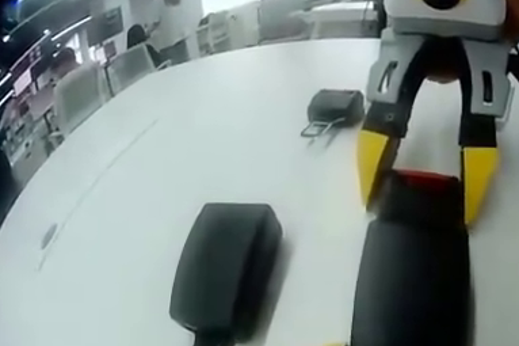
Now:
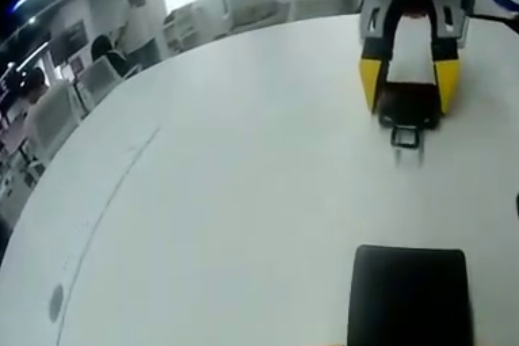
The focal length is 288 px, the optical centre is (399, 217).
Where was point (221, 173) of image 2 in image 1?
[188, 153]
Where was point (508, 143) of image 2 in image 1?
[419, 144]
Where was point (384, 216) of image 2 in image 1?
[276, 190]
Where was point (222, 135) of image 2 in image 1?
[200, 127]
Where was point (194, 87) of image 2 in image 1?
[196, 88]
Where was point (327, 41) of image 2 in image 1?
[313, 59]
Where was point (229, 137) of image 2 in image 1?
[203, 129]
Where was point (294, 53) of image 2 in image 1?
[282, 68]
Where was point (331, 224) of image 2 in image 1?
[239, 192]
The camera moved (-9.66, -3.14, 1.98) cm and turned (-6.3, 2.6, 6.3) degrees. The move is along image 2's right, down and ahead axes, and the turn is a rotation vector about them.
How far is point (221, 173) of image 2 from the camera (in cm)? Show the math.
Same point in image 1: (188, 153)
Lens distortion: too large to triangulate
Depth by eye ≈ 20.5 cm
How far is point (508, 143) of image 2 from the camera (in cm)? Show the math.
Same point in image 1: (419, 144)
Lens distortion: too large to triangulate
Depth by eye ≈ 23.0 cm
